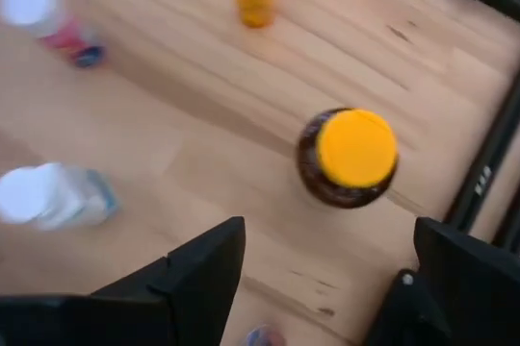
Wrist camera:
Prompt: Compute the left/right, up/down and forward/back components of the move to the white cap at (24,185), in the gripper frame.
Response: Left 21.0 centimeters, then down 2.8 centimeters, then forward 10.7 centimeters

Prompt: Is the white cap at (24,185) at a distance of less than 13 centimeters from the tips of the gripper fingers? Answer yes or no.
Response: No

